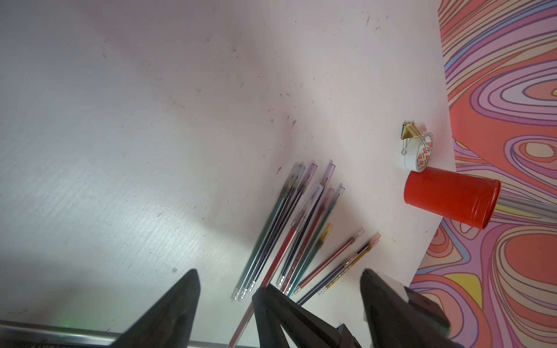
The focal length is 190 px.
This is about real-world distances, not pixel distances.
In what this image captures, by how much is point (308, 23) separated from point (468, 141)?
0.729m

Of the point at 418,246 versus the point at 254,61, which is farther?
the point at 418,246

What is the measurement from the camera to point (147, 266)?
20.3cm

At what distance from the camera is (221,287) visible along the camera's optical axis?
10.28 inches

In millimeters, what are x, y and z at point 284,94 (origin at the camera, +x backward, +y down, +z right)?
(-248, -91, 6)

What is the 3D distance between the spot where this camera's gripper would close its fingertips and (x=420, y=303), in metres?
0.110

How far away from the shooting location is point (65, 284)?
0.557 feet

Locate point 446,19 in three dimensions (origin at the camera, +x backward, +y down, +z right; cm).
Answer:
(-44.4, -32.4, 38.1)

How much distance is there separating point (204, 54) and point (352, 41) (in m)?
0.223

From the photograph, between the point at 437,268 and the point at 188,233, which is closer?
the point at 188,233

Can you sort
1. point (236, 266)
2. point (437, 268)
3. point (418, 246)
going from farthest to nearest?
point (437, 268) → point (418, 246) → point (236, 266)

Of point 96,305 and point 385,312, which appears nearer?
point 385,312

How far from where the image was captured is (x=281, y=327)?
0.174 m

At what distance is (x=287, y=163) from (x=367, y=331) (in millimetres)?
614

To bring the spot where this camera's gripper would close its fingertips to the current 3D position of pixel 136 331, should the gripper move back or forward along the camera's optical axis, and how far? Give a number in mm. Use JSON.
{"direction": "back", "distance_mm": 35}

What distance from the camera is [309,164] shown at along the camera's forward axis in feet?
0.989

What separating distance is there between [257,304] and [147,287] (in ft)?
0.405

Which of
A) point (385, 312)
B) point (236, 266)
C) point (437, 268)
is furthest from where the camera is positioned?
point (437, 268)

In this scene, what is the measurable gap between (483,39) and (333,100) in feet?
1.430

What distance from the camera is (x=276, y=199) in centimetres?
27.9

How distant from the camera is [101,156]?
0.537ft

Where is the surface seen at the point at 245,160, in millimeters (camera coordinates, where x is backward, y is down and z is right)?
(-238, -12, -42)

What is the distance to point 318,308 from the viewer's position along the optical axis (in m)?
0.407

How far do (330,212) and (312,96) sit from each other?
7.49 inches

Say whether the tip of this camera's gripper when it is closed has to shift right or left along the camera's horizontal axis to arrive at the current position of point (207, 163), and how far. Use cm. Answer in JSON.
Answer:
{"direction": "left", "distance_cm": 7.9}

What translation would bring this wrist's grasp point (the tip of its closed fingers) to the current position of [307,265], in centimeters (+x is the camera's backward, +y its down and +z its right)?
(-25.2, 10.7, 4.9)

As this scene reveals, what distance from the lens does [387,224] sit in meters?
0.499
